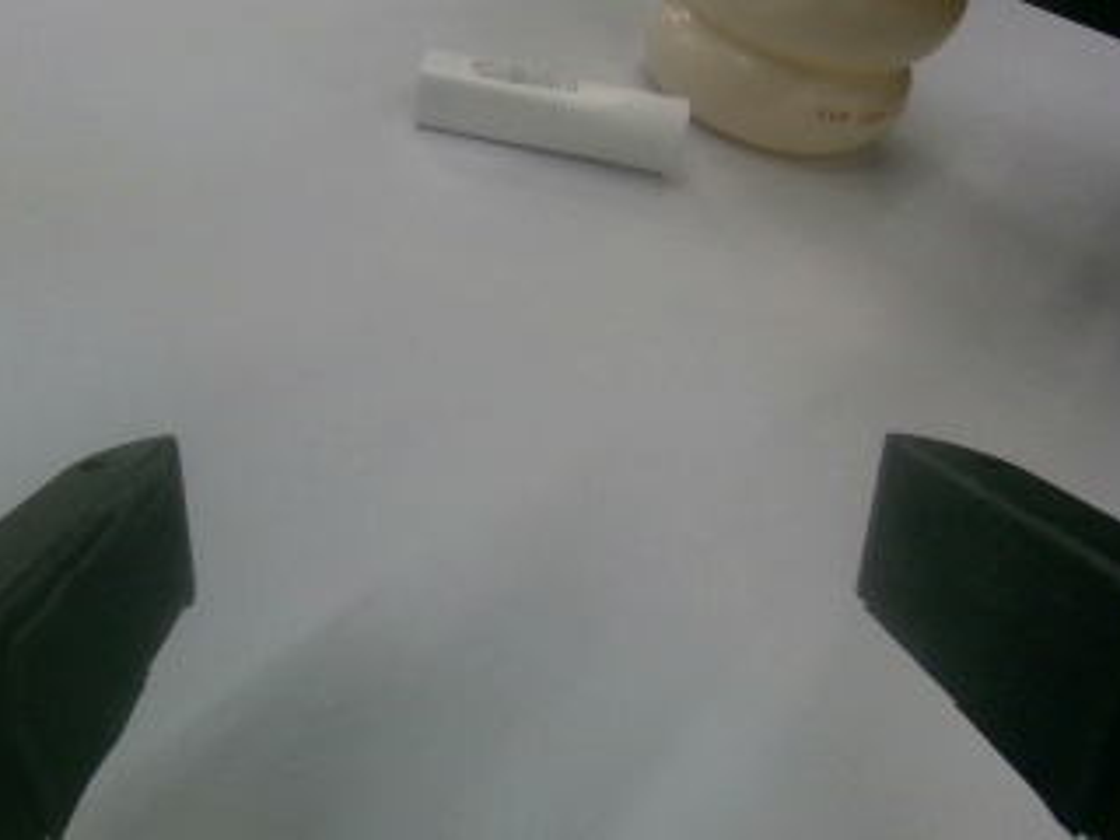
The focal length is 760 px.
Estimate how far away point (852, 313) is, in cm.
22.8
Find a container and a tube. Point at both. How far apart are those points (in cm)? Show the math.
Container: pixel (806, 68), depth ≈ 25.8 cm
Tube: pixel (551, 110), depth ≈ 24.5 cm
Difference across the image ≈ 9.2 cm
Depth difference = 25.8 − 24.5 = 1.3 cm
Distance = √(difference across the image² + depth difference²) = √(9.2² + 1.3²) = 9.3 cm
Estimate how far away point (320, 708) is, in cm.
12.8
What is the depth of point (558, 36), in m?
0.323
